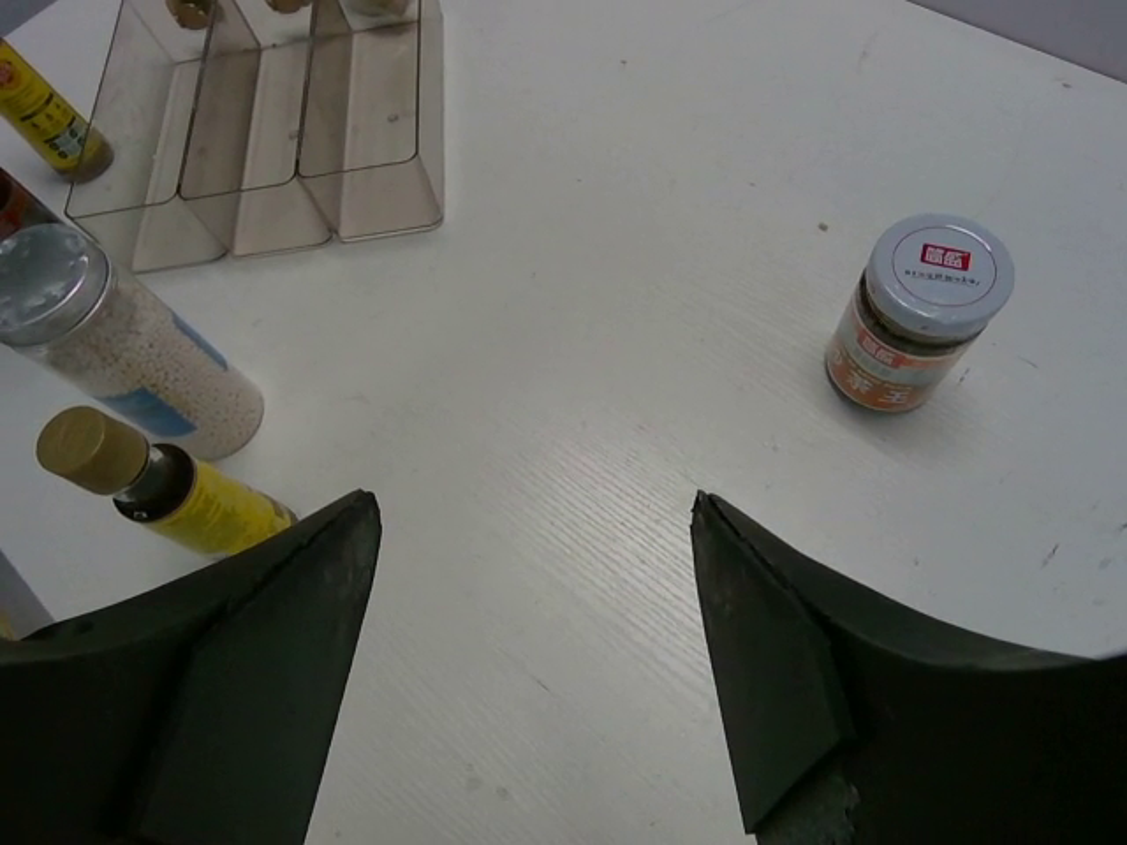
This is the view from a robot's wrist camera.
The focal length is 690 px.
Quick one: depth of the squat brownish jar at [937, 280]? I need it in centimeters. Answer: Roughly 30.3cm.
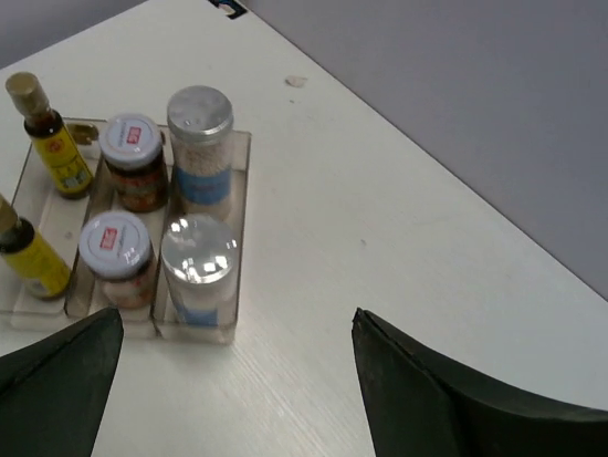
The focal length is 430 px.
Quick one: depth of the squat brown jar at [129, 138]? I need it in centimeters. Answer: Roughly 42.7cm.
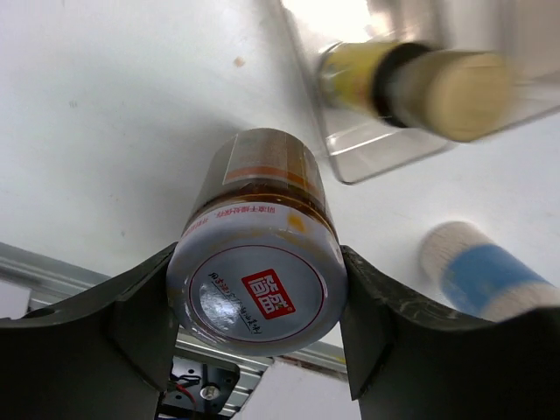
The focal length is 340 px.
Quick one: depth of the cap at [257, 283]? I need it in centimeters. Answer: Roughly 10.6cm.
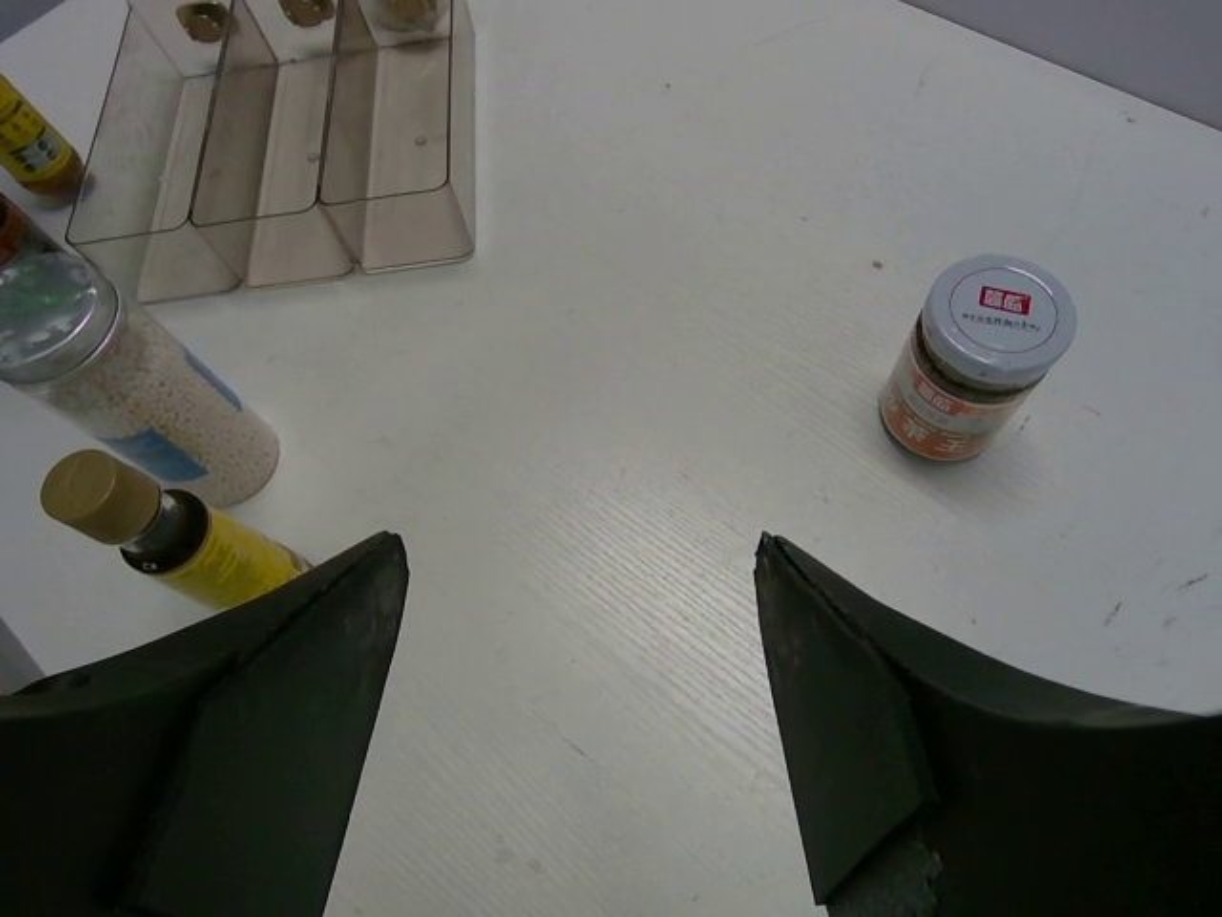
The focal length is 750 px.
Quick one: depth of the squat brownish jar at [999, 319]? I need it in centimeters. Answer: Roughly 31.5cm.
